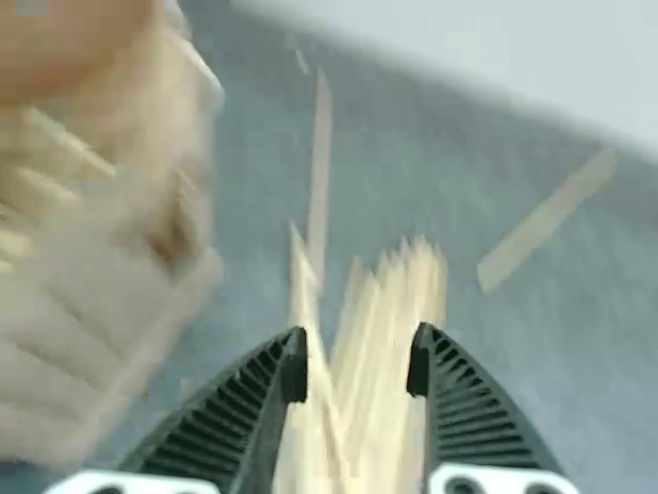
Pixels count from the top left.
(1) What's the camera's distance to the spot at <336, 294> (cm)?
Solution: ~29.6 cm.
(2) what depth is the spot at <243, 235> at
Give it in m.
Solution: ~0.306 m.
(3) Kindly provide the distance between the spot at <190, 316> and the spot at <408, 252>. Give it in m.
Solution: ~0.148 m.
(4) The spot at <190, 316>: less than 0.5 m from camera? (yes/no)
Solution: Yes.
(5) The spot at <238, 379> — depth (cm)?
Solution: ~10.2 cm.
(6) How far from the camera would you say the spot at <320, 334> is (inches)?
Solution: ~11.1 in.
